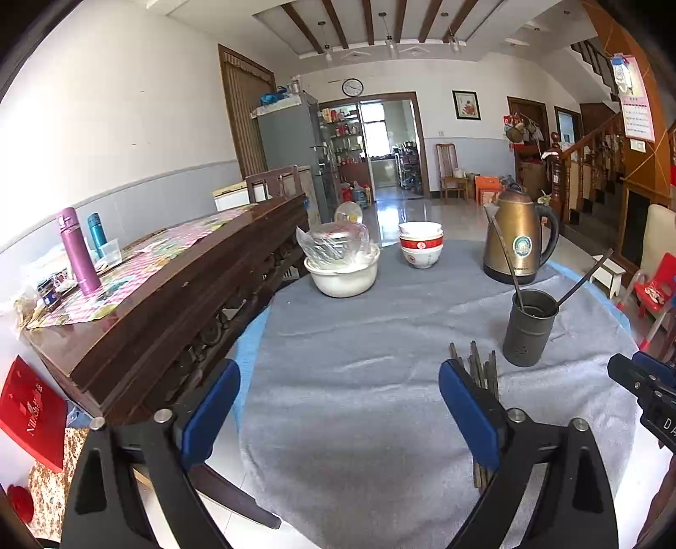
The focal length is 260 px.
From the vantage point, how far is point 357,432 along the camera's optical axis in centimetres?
30.0

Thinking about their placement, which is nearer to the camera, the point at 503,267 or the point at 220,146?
the point at 503,267

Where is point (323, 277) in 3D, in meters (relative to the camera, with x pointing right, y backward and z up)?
(-0.030, -0.577, 0.029)

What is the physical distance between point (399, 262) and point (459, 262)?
172 millimetres

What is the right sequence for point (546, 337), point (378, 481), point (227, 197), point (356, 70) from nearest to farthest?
point (378, 481)
point (546, 337)
point (227, 197)
point (356, 70)

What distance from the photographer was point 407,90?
337.7 centimetres

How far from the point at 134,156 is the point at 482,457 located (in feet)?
5.934

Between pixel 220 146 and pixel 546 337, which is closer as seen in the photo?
pixel 546 337

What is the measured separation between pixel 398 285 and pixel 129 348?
55.8 cm

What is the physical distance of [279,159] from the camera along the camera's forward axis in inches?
106.25

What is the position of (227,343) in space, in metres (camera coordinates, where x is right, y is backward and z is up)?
(-0.229, -0.501, -0.112)

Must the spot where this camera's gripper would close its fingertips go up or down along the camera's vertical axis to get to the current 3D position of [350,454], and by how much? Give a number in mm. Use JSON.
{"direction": "down", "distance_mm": 165}

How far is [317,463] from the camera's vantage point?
26.5 cm

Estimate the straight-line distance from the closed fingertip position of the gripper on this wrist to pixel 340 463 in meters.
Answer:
0.217

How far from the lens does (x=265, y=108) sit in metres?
2.388

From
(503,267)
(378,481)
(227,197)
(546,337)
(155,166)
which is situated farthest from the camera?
(227,197)

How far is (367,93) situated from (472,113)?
6.279ft

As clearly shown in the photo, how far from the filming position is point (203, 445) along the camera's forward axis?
6.7 centimetres

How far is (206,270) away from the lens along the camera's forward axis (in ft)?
1.472

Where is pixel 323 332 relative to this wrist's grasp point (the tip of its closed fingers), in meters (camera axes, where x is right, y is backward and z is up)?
(-0.026, -0.370, -0.048)

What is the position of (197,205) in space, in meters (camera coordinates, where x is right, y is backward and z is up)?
(-1.050, -1.678, 0.641)

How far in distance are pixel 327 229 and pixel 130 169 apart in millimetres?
1390

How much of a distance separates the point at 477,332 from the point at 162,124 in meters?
2.051

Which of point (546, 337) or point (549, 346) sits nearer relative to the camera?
point (546, 337)

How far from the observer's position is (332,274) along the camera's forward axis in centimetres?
55.3

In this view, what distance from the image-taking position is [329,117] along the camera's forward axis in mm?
3871

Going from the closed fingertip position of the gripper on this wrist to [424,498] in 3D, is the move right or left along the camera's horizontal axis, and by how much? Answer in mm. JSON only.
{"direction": "right", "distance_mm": 93}
